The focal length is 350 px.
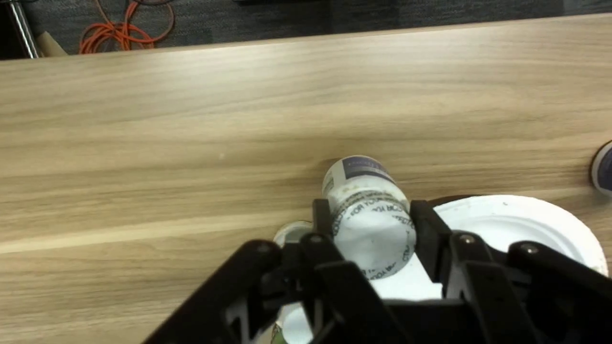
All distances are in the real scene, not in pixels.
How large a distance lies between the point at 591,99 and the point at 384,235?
0.21 meters

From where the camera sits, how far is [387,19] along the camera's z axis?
1.29 meters

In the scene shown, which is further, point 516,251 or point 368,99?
point 368,99

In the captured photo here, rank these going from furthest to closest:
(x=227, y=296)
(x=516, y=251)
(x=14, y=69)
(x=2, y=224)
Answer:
(x=2, y=224) > (x=14, y=69) > (x=516, y=251) > (x=227, y=296)

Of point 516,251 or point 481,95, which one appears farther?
point 481,95

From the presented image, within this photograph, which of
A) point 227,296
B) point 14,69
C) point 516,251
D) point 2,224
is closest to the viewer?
point 227,296

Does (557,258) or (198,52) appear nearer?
(557,258)

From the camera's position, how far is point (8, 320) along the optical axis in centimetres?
27.0

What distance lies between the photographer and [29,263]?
0.851ft

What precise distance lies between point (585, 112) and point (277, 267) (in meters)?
0.27

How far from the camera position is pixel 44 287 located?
26.5cm

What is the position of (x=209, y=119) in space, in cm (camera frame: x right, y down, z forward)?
(-6.8, -3.8, 24.1)

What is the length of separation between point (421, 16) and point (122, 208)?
4.348ft

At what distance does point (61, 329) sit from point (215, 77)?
0.23 m

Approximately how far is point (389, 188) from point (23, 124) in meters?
0.24

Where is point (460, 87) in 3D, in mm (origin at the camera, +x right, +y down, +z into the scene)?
(107, -61, 247)

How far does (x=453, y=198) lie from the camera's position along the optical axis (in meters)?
0.27

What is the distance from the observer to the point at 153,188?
0.25 meters

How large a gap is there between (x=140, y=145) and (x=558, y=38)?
298mm

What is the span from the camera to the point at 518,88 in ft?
0.82

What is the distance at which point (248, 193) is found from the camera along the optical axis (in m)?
0.26

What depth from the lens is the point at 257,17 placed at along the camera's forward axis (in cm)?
125.3

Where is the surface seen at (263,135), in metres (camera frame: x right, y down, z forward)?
(-0.031, -0.027, 0.246)
